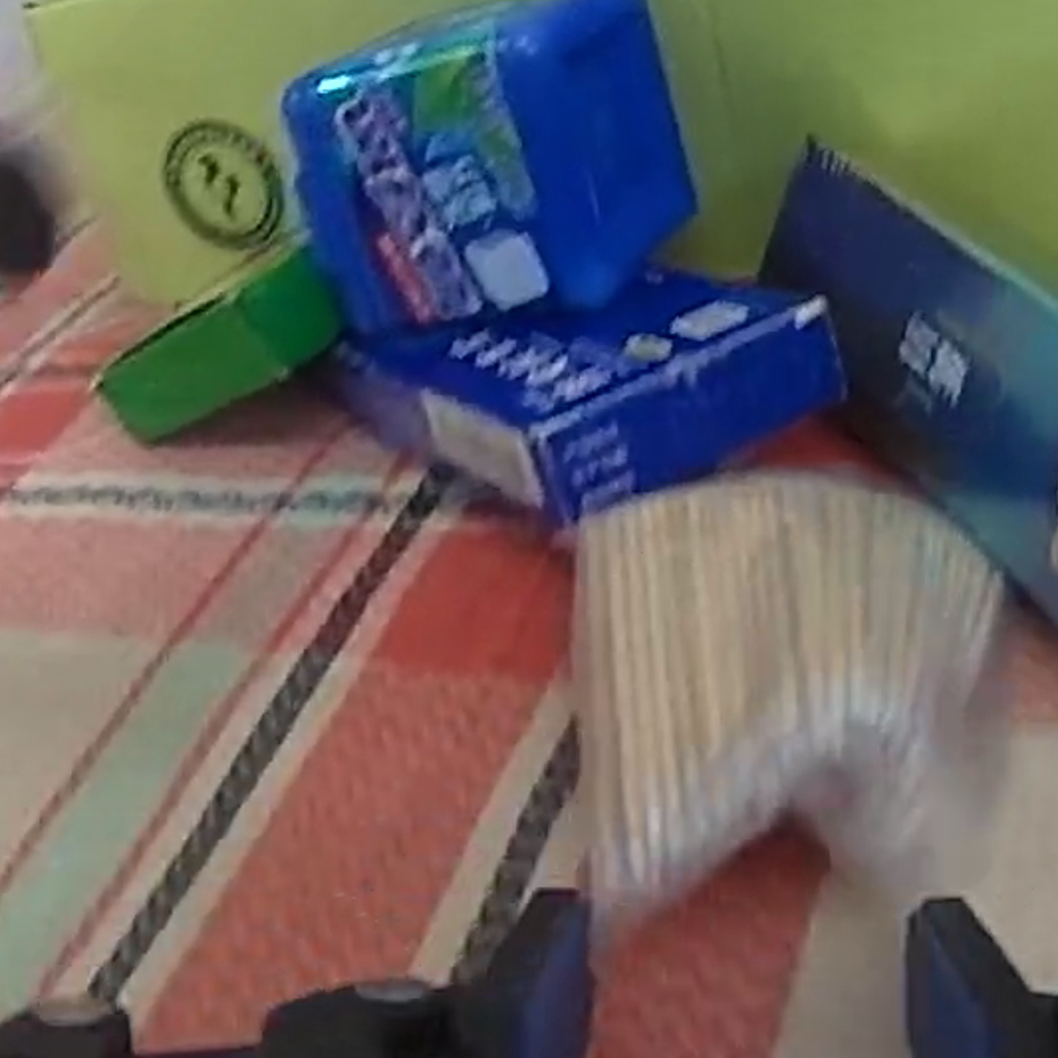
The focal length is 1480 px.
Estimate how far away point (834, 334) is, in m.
0.258
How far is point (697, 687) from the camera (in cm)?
18.2
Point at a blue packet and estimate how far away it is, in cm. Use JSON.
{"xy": [491, 157], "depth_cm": 24.4}
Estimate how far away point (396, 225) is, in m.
0.257
